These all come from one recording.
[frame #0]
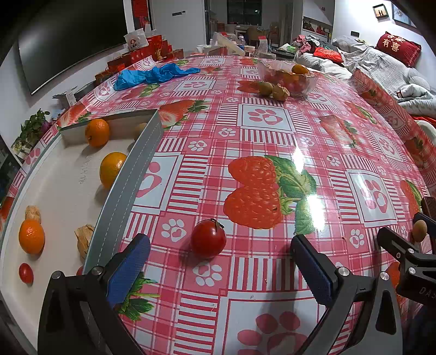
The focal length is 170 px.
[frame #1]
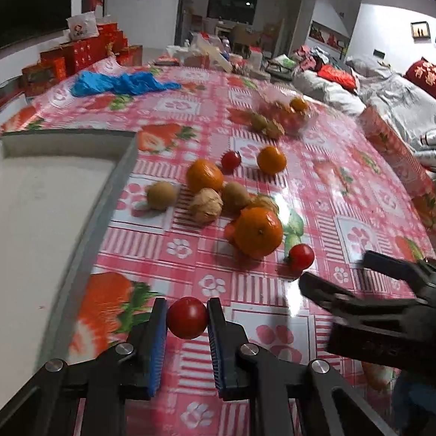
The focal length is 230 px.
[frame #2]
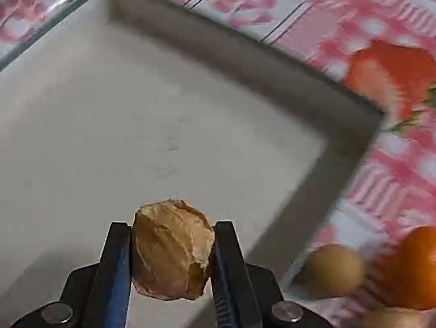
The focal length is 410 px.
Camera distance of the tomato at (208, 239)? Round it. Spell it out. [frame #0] Ten centimetres.
